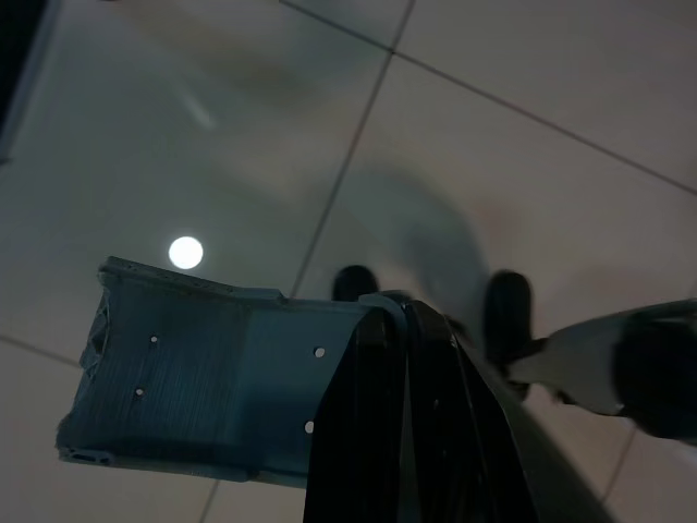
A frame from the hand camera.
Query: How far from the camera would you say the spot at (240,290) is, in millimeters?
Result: That's 131 mm.
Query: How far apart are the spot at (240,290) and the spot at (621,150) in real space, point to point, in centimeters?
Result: It comes to 74.7 cm.
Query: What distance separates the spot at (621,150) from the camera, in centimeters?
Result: About 70.3 cm from the camera.
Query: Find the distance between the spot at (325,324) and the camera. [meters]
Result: The camera is 0.124 m from the spot at (325,324).
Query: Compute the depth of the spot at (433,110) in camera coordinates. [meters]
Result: Looks like 0.656 m.
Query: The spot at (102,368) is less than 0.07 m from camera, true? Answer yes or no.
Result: no
